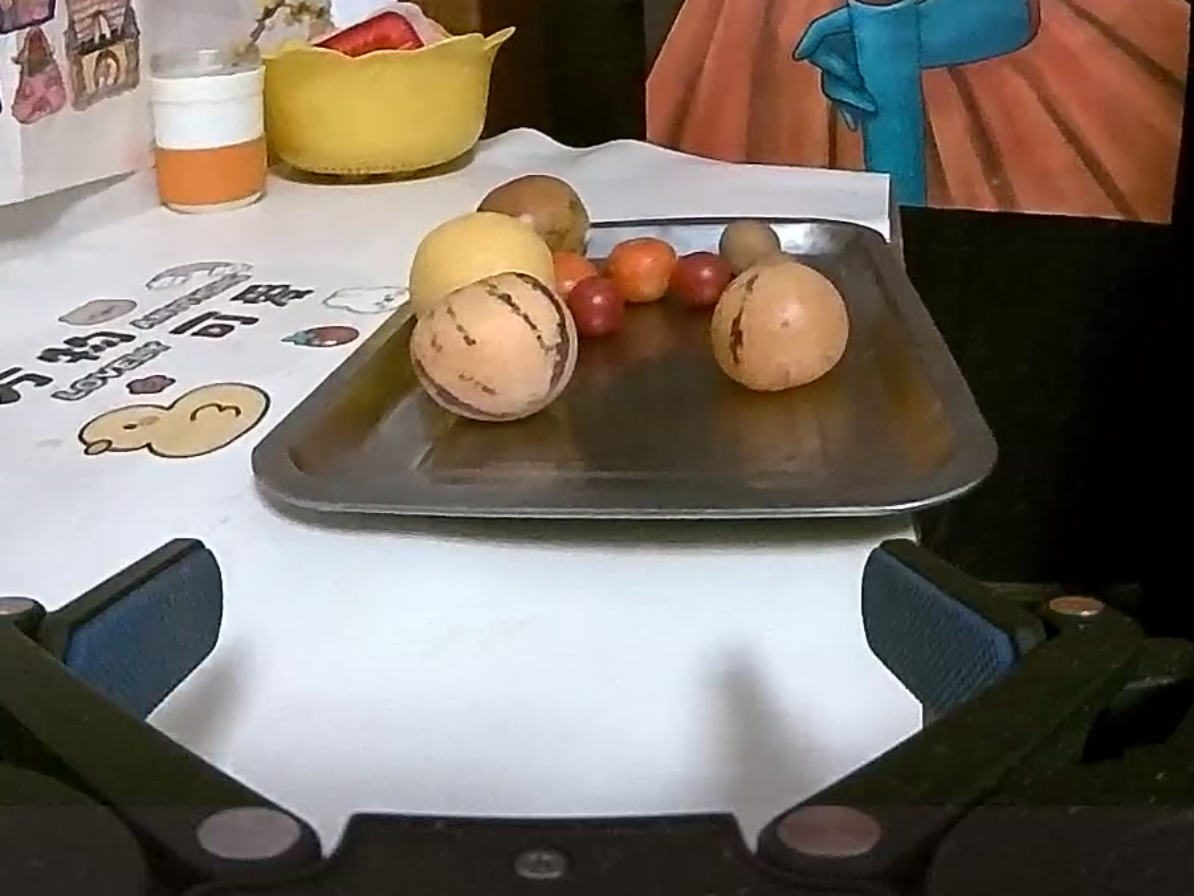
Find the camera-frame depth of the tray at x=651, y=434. Its depth is about 30.4 cm.
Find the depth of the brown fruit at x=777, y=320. Its depth is about 31.6 cm.
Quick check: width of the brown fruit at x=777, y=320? I'd say 4.6 cm.
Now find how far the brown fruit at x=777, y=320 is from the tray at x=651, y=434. Estimated: 5.6 cm.
